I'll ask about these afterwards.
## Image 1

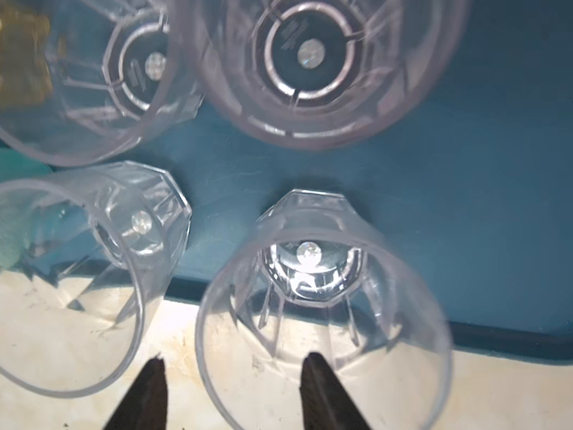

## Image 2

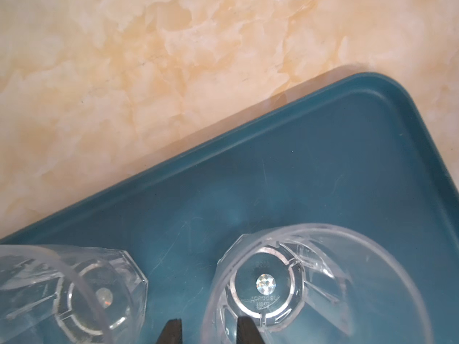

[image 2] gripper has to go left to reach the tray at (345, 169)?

no

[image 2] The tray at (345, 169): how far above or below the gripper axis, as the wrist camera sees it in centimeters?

2.3 up

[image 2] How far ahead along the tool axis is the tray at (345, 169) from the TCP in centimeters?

10.9

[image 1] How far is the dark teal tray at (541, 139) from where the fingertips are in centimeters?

18.9

